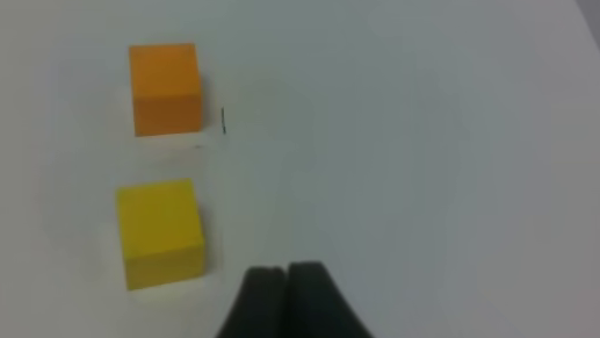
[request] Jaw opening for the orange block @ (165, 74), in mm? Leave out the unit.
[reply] 40
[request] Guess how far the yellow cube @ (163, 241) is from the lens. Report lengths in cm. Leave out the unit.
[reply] 35.9
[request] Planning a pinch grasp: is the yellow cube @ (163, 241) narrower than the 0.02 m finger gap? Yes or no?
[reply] No.
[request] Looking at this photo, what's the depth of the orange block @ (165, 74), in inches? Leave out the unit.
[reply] 16.6
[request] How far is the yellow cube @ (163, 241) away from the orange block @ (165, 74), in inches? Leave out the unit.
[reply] 4.3
